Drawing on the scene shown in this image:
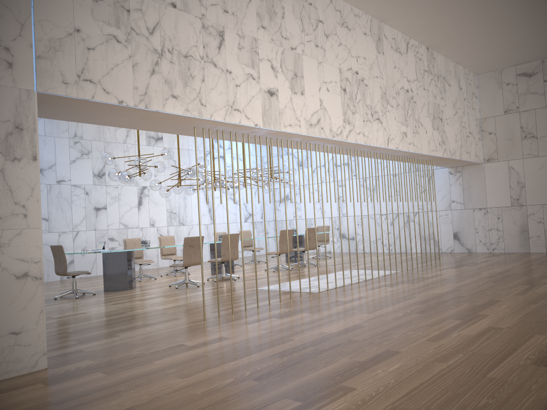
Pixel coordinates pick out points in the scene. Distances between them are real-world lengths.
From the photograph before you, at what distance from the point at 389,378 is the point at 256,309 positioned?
10.6 ft

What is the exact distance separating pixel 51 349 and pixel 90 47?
10.2 ft

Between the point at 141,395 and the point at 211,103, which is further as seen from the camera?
the point at 211,103

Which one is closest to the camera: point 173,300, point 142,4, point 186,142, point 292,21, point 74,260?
point 142,4

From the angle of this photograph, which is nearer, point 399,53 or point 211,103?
point 211,103

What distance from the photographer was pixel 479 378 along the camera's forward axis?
3332 mm

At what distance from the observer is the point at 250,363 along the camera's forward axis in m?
4.01

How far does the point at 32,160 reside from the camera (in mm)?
4246

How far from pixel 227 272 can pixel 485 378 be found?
8.60 m

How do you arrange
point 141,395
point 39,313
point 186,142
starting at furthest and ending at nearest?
point 186,142
point 39,313
point 141,395

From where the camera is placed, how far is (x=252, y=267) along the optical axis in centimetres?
1277

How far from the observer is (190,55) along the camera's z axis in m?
5.68

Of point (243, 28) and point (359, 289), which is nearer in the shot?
point (243, 28)

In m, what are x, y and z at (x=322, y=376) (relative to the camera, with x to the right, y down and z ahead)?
(0.37, 1.29, 3.58)

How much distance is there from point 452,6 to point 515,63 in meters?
4.81

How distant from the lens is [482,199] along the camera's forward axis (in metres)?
13.3

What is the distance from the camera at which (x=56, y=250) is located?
8755mm

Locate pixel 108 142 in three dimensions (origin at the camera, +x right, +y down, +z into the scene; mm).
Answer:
(-4718, -1791, 13519)

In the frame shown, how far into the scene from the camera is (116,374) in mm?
3917

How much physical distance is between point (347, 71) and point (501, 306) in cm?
459

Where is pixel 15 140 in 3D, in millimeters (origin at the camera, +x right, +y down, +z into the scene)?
(-2263, -569, 4151)

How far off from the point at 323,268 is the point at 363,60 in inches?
198

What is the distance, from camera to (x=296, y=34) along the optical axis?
7.25 m
